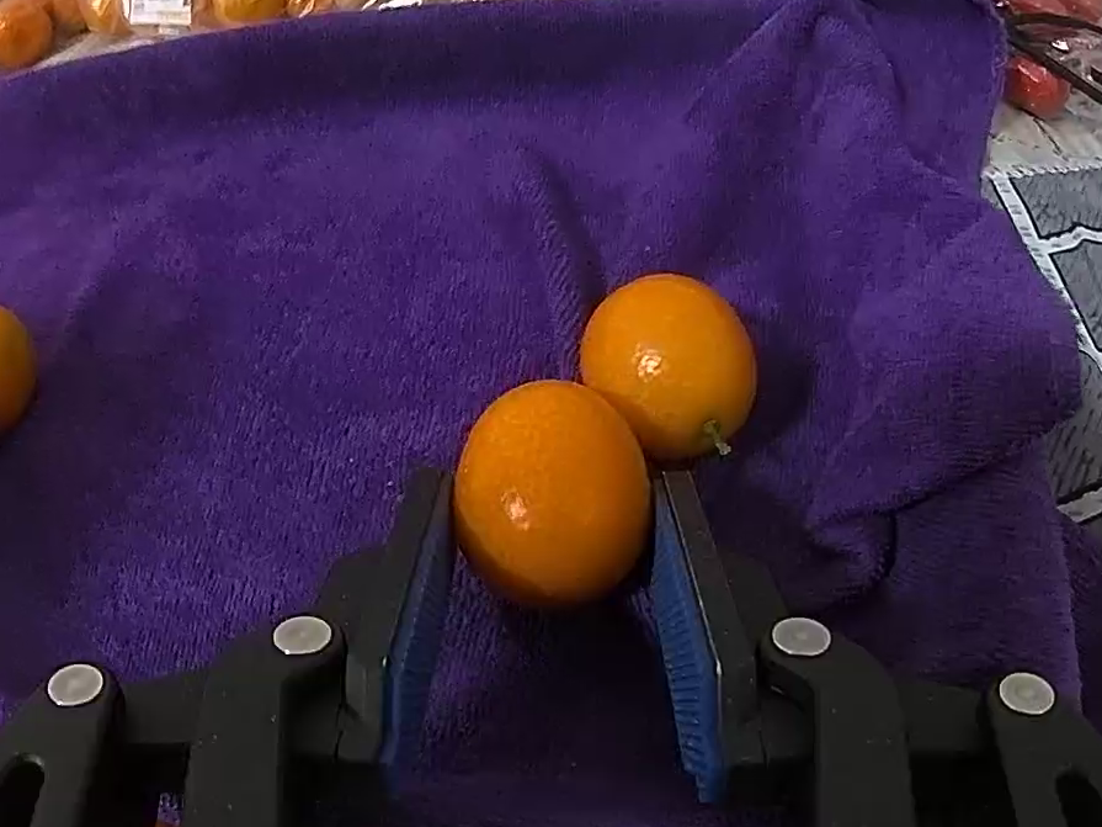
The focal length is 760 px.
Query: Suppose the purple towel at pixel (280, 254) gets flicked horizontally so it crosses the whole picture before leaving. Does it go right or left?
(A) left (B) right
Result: (B)
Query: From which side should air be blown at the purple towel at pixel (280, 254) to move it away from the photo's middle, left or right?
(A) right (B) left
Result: (A)
